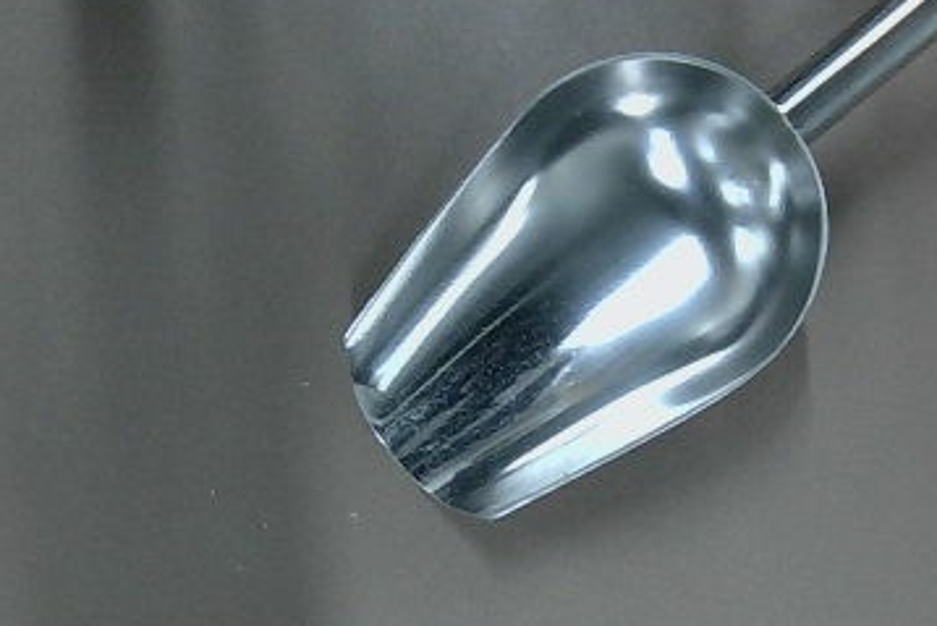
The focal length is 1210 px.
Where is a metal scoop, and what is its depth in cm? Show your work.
Pixel: (592, 284)
Edges: (615, 57), (824, 267)
Size in pixels = sqrt((824 - 615)^2 + (267 - 57)^2) = 296 px
Physical size: about 8.0 cm
Distance from the camera = focal length * physical size / size in pixels = 1210 * 8.0 / 296 = 32.7 cm
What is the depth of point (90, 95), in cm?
36.8
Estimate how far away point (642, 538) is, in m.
0.368
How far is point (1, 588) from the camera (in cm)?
36.6
